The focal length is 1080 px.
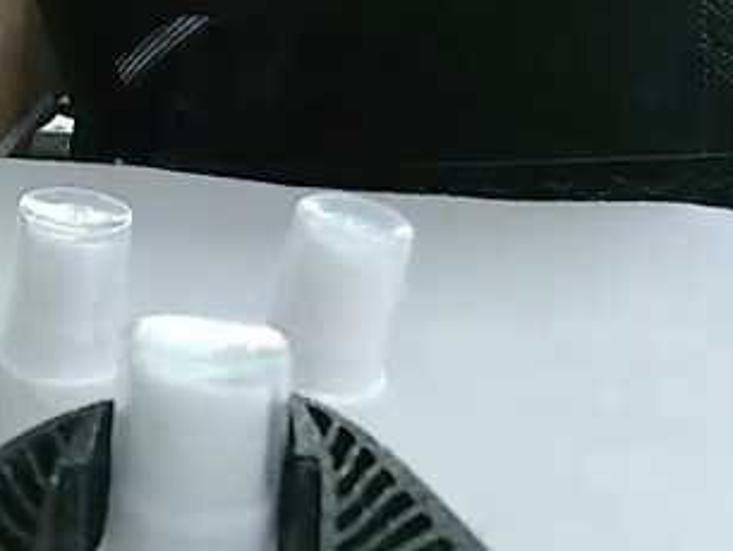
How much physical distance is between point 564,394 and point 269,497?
247mm

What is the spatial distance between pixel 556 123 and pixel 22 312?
45.7cm

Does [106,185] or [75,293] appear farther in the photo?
[106,185]

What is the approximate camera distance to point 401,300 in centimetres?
40.5

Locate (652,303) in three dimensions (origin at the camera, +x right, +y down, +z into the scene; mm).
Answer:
(104, 10, 411)

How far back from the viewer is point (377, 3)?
55.0 centimetres

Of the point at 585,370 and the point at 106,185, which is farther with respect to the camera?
the point at 106,185

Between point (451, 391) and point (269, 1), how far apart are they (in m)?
0.278

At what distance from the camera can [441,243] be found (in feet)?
1.443

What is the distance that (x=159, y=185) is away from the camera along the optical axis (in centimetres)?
46.7

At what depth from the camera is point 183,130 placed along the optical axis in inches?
24.92

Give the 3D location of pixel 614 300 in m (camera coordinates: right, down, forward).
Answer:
(0.090, 0.009, 0.411)

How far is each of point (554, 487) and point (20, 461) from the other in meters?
0.238

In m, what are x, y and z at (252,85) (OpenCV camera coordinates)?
(-0.063, -0.105, 0.596)

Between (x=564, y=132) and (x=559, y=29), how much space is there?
0.204 ft

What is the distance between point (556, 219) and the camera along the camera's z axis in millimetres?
457

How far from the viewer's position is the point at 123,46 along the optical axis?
0.608 meters

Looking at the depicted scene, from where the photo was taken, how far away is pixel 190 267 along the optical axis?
0.416 meters

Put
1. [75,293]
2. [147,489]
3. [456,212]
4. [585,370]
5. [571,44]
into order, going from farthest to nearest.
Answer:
[571,44] → [456,212] → [585,370] → [75,293] → [147,489]

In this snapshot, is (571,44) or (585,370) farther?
(571,44)

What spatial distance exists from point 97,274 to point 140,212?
0.962 ft

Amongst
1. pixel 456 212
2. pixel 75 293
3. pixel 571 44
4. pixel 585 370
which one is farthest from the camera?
pixel 571 44

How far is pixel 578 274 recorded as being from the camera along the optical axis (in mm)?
425
